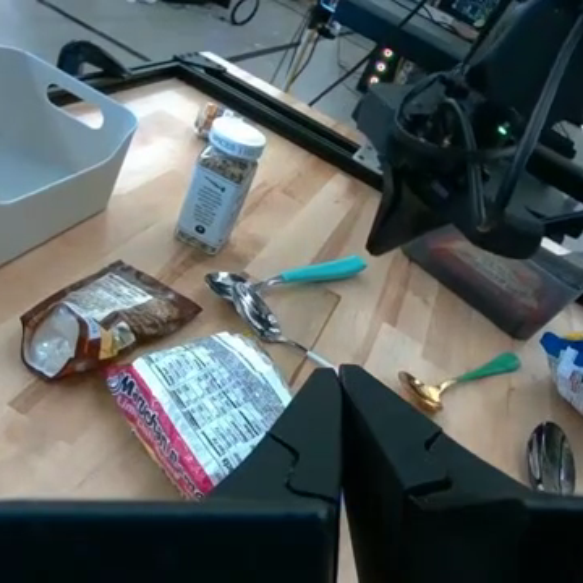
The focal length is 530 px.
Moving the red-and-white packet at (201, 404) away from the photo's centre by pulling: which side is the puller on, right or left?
Left
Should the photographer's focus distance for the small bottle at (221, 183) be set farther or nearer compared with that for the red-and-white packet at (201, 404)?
Farther
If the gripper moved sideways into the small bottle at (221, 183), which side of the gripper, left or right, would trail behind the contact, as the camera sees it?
Right
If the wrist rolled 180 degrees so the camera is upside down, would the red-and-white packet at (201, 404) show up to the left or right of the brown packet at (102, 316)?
Left
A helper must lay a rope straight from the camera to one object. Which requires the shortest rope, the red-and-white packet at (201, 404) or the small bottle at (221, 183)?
The red-and-white packet
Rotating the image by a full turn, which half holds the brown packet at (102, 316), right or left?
Left
